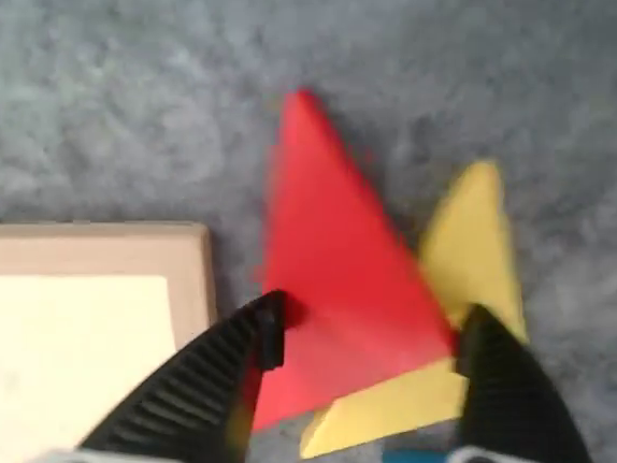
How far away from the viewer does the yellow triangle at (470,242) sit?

5in

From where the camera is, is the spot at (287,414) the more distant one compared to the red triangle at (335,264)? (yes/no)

yes

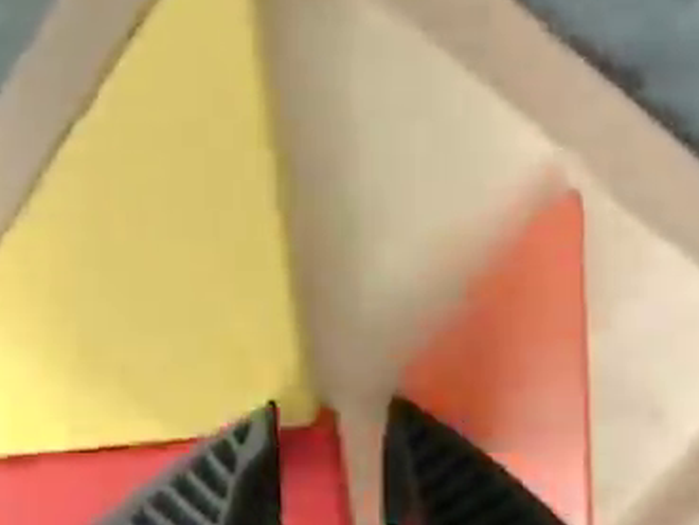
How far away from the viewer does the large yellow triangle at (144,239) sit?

4in

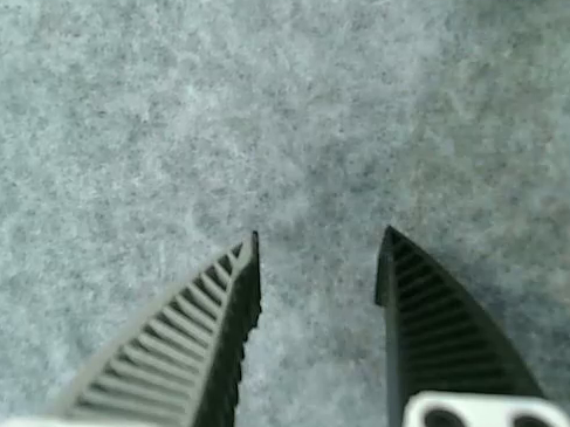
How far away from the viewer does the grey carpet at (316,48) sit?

5in

